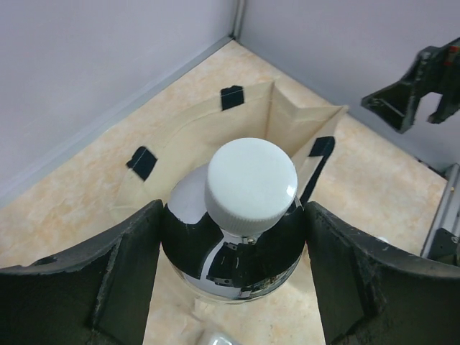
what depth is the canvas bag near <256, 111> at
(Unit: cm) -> 45.9
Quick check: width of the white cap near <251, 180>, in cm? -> 3.4
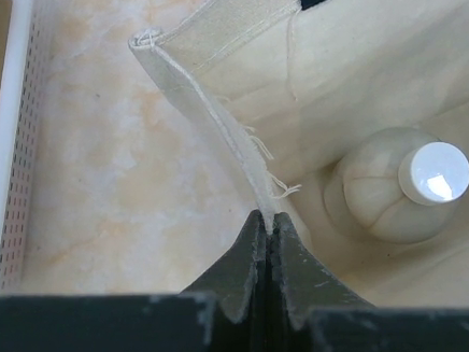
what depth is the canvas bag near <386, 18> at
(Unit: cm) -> 20.8
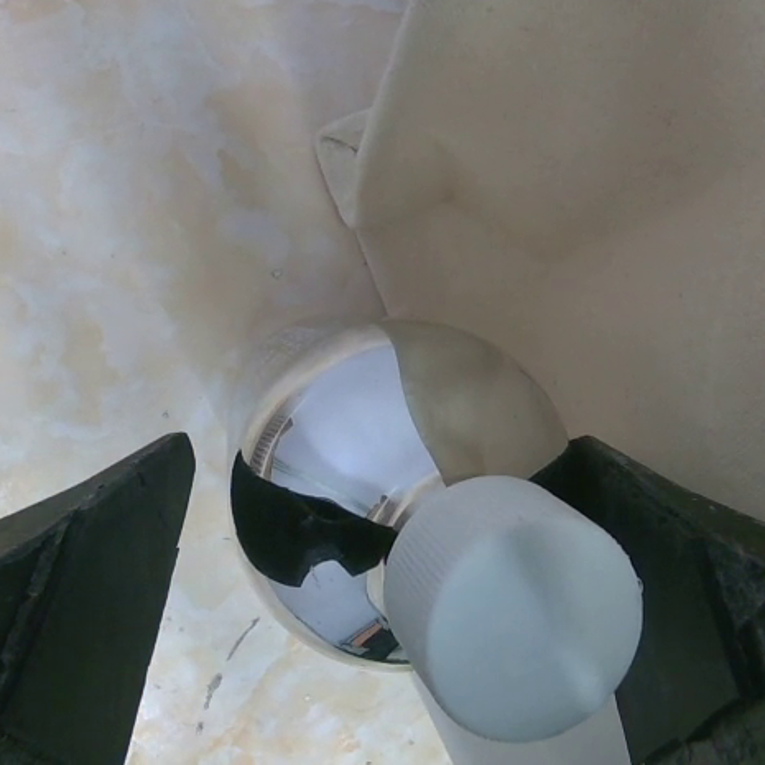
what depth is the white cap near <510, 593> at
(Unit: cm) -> 7.6
